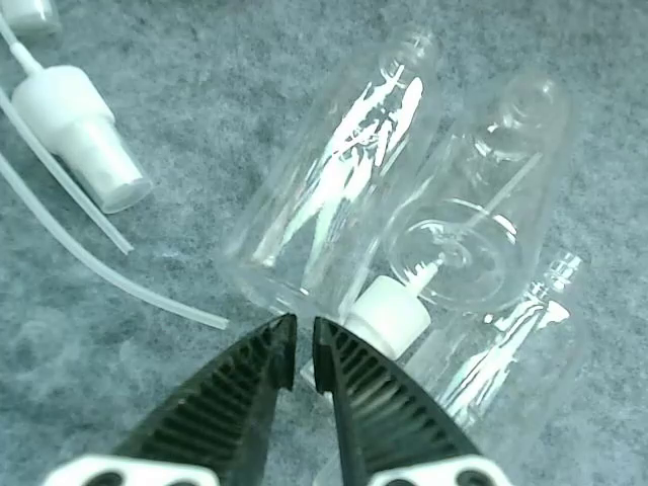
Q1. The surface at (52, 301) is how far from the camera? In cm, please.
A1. About 12.8 cm.

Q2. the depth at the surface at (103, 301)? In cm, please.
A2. Depth: 13.1 cm.

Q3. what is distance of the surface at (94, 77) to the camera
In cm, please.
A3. I'd estimate 15.0 cm.

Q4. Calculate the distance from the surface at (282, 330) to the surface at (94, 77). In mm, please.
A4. Approximately 106 mm.

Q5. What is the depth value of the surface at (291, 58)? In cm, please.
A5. Depth: 17.2 cm.

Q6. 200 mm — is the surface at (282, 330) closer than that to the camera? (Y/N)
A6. Y

